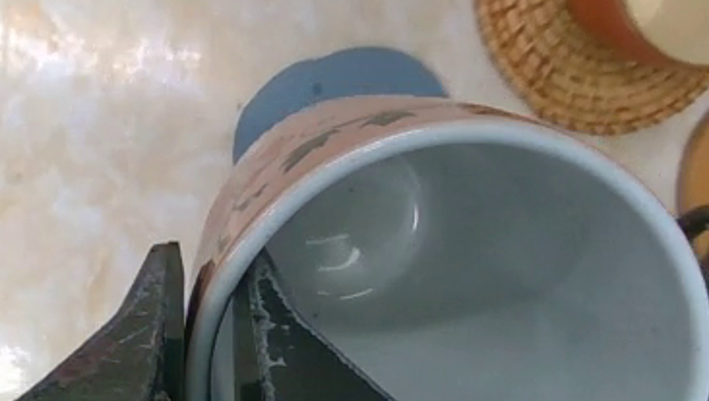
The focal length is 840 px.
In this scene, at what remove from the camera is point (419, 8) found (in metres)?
0.312

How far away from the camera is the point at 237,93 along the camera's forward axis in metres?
0.299

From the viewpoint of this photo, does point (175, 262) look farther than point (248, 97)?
No

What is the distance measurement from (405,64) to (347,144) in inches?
7.74

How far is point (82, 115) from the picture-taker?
28.7cm

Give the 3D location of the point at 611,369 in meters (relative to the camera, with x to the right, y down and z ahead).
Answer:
(0.043, 0.029, 0.152)

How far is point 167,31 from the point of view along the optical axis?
0.291 metres

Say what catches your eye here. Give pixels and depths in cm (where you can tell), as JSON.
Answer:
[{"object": "patterned pink cup", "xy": [467, 283], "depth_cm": 18.4}, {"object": "woven coaster", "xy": [543, 0], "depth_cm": 31.8}, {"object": "grey-blue coaster", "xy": [330, 86]}]

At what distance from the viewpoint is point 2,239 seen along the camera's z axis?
0.285 meters

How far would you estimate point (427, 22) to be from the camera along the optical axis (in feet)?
1.028

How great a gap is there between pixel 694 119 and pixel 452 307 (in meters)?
0.201

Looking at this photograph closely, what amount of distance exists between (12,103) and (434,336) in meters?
0.178

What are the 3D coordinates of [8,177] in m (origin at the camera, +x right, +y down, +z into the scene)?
(-0.122, -0.008, 0.283)

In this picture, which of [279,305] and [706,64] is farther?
[706,64]

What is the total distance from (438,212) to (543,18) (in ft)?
0.505

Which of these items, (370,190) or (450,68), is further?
(450,68)

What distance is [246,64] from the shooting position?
0.981 feet

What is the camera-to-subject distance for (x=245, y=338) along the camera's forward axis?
103 mm
